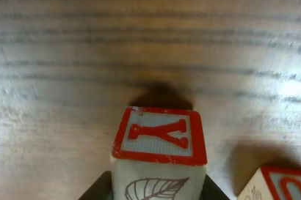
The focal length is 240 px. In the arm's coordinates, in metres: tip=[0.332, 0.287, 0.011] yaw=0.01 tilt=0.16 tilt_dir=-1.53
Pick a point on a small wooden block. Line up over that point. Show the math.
Small wooden block: at (157, 163)
Spot straight below the gripper: (152, 183)
Offset right in the image ~ 0.001 m
Offset up in the image ~ 0.025 m
Image right, in the arm's axes = (cos(yaw), sin(yaw)) = (cos(0.01), sin(0.01)) = (1.000, 0.010)
Image up, in the arm's axes = (-sin(yaw), cos(yaw)) = (-0.010, 1.000)
Move = offset right * image right + offset up * image up = 0.001 * (1.000, 0.010) + 0.025 * (-0.010, 1.000) = (0.001, 0.025) m
Goal = tip + move = (0.332, 0.287) + (0.001, 0.025) = (0.333, 0.312) m
Length of the move = sqrt(0.001**2 + 0.025**2) = 0.025 m
Lined up before the move (within 0.02 m)? 0.025 >= 0.02, so no
